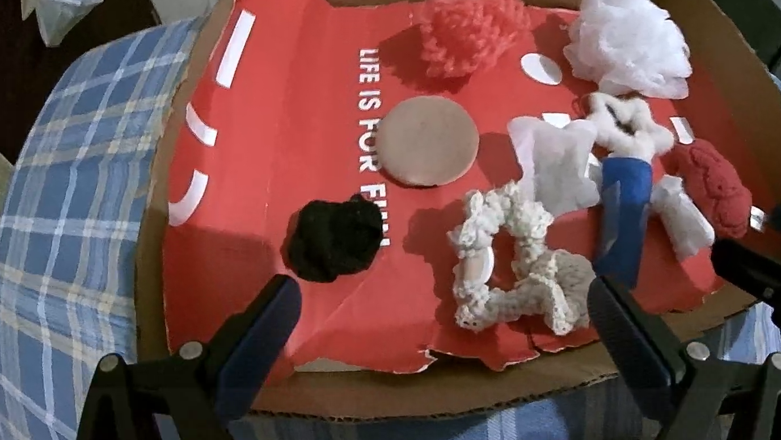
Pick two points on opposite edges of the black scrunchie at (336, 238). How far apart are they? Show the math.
Physical size: about 3.0 cm
Edge pixels: (330, 202), (340, 274)
Size in the image = sqrt((340 - 330)^2 + (274 - 202)^2) = 73 px
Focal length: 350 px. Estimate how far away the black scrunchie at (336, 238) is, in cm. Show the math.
Depth = focal length * physical size / size in the image = 350 * 3.0 / 73 = 14.4 cm
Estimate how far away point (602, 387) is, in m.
0.13
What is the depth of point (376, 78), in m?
0.21
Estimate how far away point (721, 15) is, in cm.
19.3
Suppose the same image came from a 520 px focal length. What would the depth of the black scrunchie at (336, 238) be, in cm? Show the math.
Depth = focal length * physical size / size in the image = 520 * 3.0 / 73 = 21.4 cm
